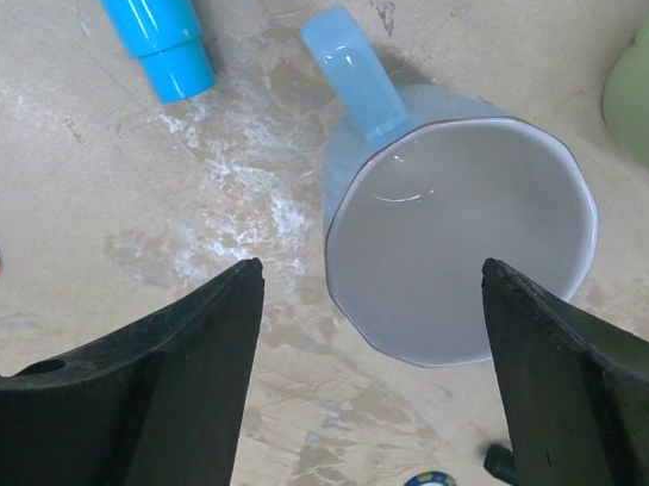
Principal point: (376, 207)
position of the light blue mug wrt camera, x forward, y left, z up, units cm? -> (24.9, -1.4, 0.6)
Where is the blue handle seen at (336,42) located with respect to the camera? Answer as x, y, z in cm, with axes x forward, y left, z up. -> (13.9, 1.1, 4.4)
